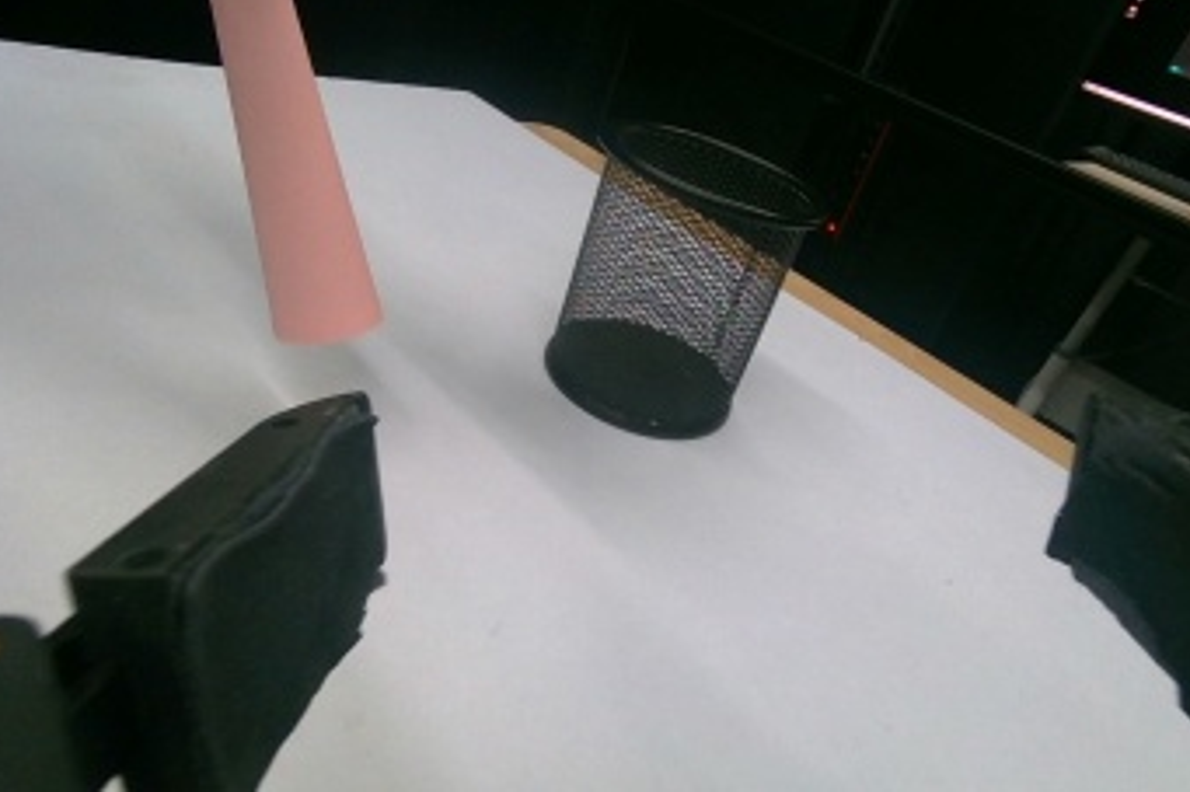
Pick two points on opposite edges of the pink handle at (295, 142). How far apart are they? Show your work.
True span ≈ 2.3 cm
Edge pixels: (242, 154), (330, 135)
Apparent span = sqrt((330 - 242)^2 + (154 - 135)^2) = 90 px
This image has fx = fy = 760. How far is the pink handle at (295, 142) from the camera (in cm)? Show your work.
Distance = focal length * true span / apparent span = 760 * 2.3 / 90 = 19.4 cm
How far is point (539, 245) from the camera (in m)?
0.420
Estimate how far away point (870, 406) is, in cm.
38.8
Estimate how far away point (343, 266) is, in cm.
21.7
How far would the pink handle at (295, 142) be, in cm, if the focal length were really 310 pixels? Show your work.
Distance = focal length * true span / apparent span = 310 * 2.3 / 90 = 7.9 cm
